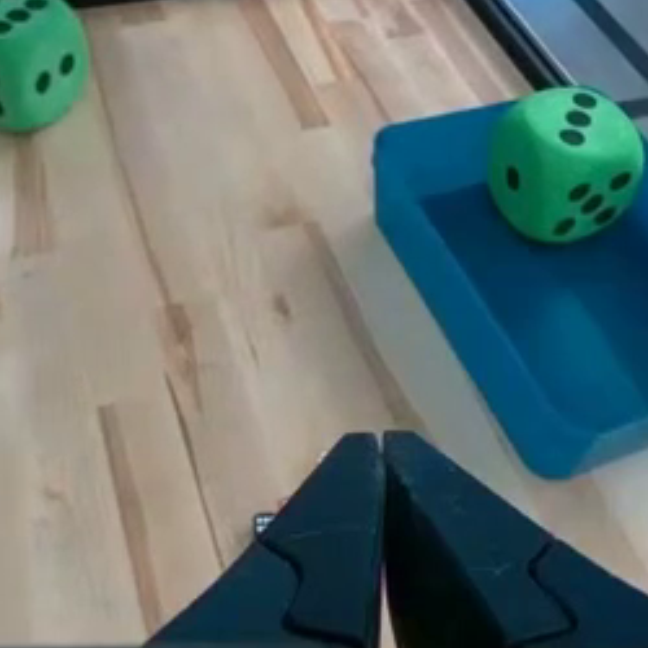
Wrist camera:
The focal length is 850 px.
(1) To find the die seen at (x=566, y=149) in a copy of this photo rotated 180 degrees, should you look on the left or right?
Solution: Left.
(2) Which way should the gripper drift, left or right, to bump into the tray seen at (x=623, y=335)?
Solution: Right.
